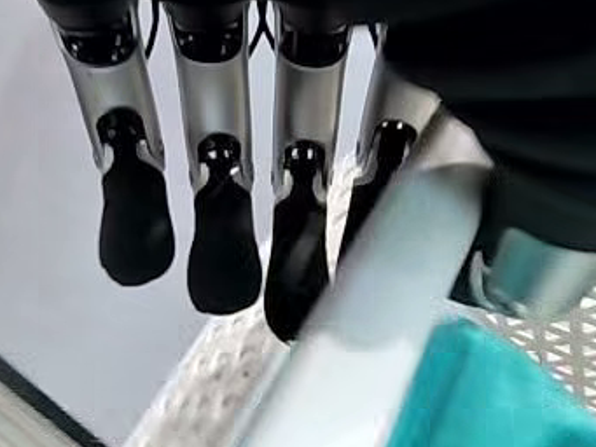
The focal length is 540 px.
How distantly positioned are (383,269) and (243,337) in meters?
0.096

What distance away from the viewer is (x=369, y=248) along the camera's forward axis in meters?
0.083

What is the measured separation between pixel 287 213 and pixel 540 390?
83mm

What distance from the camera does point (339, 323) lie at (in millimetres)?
75

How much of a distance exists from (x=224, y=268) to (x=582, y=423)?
4.05 inches

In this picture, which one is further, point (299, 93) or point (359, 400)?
point (299, 93)

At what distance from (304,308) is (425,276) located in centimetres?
3.6

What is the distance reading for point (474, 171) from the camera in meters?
0.089

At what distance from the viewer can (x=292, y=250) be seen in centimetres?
11.9

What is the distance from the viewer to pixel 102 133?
0.125 metres

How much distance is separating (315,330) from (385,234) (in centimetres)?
1.9

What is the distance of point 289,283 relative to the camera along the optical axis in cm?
11.5

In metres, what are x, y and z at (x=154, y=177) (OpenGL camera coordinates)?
(-0.034, 0.011, -0.127)

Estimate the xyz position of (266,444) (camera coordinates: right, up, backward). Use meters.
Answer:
(-0.004, -0.028, -0.067)

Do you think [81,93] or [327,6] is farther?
[81,93]

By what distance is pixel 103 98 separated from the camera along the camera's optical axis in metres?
0.121

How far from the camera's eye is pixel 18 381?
1.197 m

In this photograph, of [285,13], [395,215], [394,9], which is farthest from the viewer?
[285,13]

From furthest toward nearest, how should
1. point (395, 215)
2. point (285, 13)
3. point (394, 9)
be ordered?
point (285, 13)
point (395, 215)
point (394, 9)

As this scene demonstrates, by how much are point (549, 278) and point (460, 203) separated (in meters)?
0.017

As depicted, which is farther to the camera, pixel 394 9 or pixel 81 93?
pixel 81 93

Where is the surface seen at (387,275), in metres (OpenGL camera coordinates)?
(0.013, -0.008, -0.080)

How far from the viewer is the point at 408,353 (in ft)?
0.253
